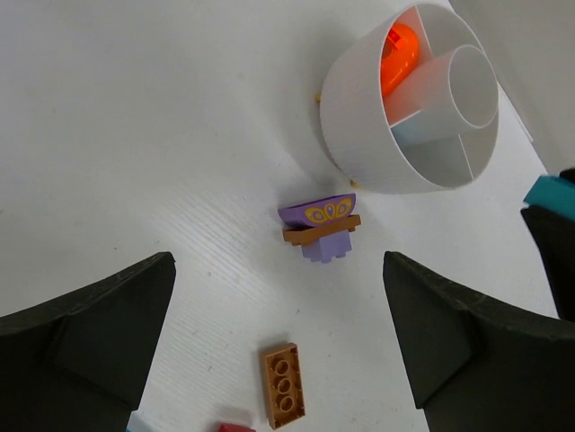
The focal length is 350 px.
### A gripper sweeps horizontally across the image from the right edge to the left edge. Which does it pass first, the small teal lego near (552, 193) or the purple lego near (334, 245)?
The small teal lego

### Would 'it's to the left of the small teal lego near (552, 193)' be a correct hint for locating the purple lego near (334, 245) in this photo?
Yes

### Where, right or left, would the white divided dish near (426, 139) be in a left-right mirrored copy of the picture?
Left

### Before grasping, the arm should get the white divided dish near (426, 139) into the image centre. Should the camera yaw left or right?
Right

